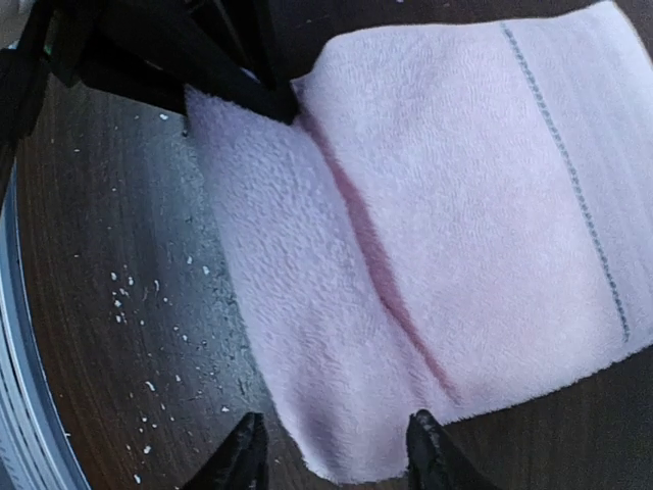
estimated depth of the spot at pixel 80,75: 9.3 cm
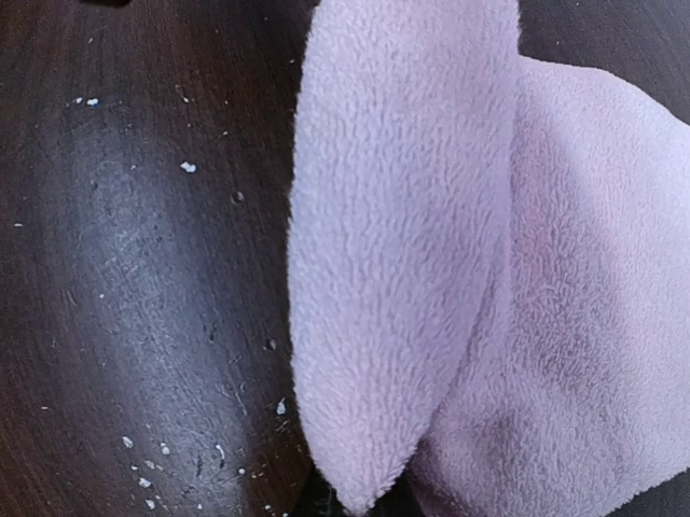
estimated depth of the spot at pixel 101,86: 10.0 cm
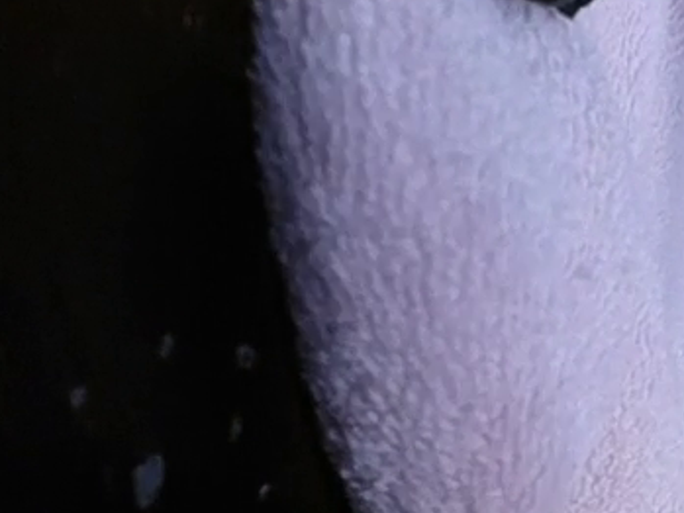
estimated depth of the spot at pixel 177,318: 5.6 cm
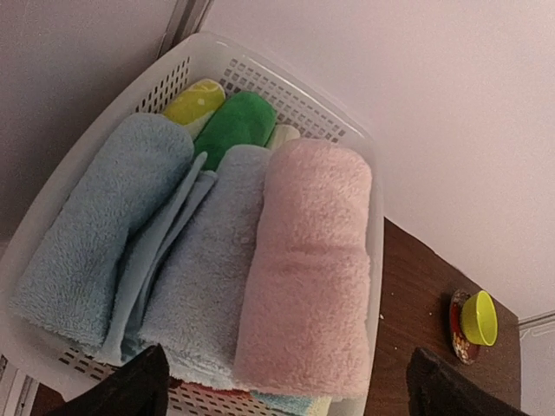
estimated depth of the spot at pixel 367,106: 33.3 cm
